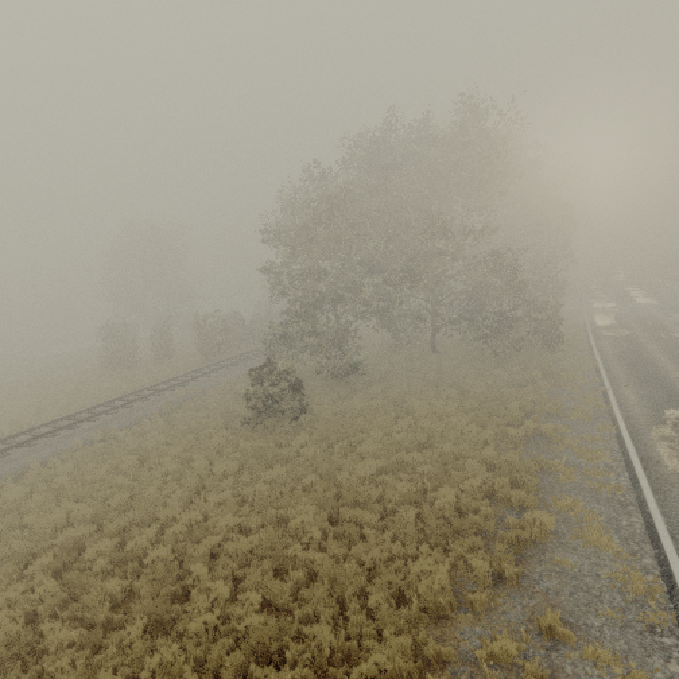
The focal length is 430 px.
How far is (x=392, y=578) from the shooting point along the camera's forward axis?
862 cm

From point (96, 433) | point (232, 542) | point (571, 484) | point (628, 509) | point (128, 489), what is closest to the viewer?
point (232, 542)

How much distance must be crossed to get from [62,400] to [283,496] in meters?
20.4

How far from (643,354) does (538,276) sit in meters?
13.8

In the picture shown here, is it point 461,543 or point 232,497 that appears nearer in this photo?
point 461,543

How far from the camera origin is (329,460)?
1455 centimetres

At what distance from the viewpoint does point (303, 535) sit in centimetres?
1092

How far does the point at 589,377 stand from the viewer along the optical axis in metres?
21.8

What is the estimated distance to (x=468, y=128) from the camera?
23164 mm

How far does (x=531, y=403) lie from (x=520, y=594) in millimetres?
10308

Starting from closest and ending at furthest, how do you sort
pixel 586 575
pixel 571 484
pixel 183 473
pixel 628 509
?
1. pixel 586 575
2. pixel 628 509
3. pixel 571 484
4. pixel 183 473

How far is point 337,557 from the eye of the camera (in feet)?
32.8

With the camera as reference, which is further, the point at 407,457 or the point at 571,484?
the point at 407,457

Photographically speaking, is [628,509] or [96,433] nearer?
[628,509]

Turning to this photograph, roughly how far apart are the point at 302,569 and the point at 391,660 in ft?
10.4

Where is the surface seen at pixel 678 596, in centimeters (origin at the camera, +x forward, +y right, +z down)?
(820, 589, 450)

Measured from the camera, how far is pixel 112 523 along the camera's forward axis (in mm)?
11250

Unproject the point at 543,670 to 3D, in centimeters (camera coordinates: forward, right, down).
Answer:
(706, 310, 509)

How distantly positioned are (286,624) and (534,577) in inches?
195

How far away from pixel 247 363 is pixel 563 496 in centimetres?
2334

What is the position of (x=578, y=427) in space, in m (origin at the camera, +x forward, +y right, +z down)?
(16.08, 8.37, 3.11)

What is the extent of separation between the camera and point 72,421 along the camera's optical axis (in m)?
20.6

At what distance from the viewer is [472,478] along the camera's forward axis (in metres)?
12.0
